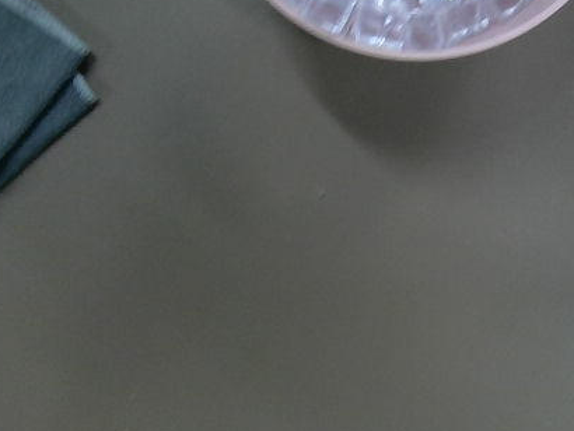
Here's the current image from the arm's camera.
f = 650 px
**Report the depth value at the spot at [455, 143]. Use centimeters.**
38.8 cm

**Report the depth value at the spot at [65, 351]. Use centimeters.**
42.4 cm

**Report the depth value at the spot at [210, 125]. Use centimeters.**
40.0 cm

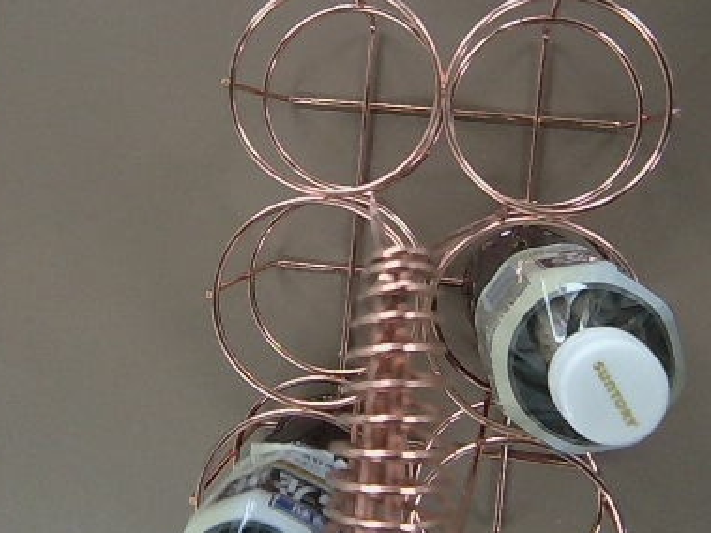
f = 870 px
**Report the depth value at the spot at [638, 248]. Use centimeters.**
44.6 cm

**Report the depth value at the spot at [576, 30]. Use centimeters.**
43.9 cm

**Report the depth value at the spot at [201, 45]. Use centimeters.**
46.3 cm

